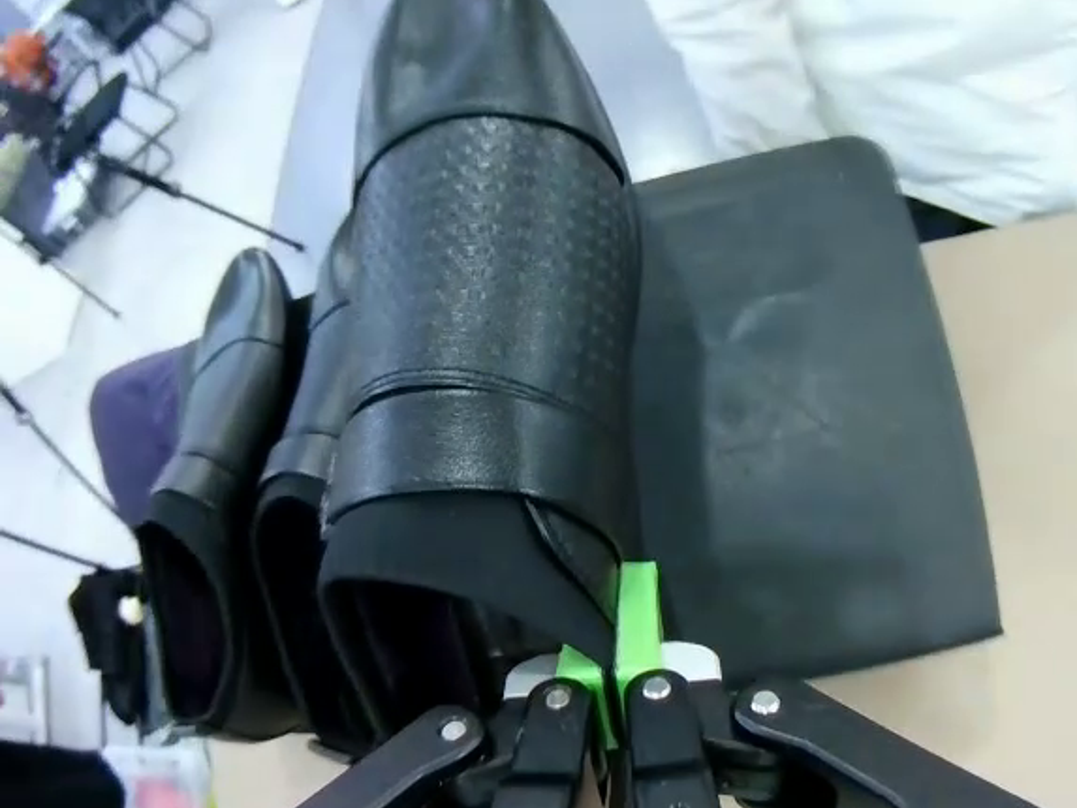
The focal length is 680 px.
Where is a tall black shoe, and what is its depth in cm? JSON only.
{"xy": [482, 487], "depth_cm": 11.7}
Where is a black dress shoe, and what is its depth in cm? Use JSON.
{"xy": [222, 677], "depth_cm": 26.2}
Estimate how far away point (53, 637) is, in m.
1.529
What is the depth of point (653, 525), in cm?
30.9
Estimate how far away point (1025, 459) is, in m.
0.344
